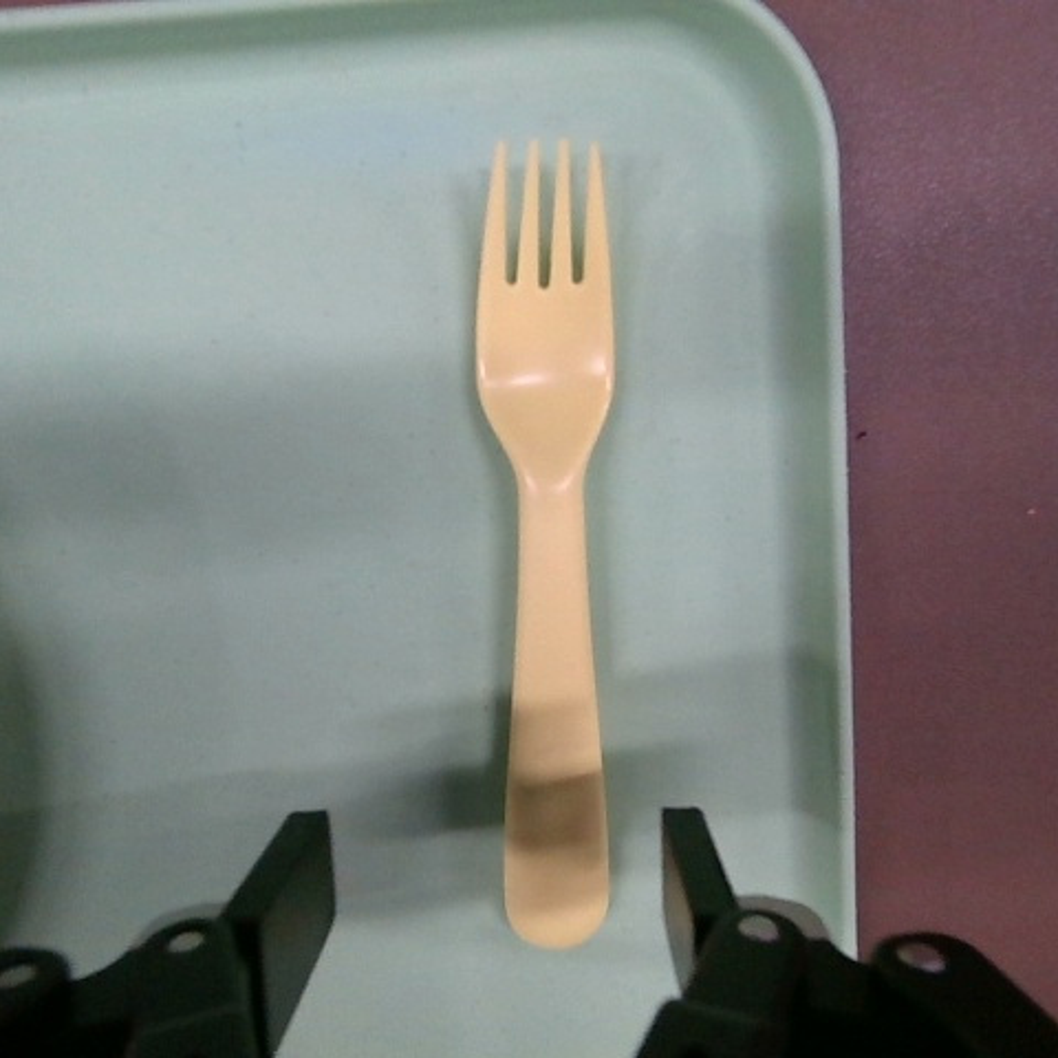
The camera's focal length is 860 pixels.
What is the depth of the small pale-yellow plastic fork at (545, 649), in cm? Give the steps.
True span ≈ 14.0 cm
Opposite edges: (545, 247), (545, 946)
Span in the image = 946 - 247 = 699 px
Distance from the camera = focal length × true span / span in the image = 860 × 14.0 / 699 = 17.2 cm
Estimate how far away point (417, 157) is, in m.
0.151
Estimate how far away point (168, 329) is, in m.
0.154
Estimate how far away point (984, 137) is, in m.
0.160
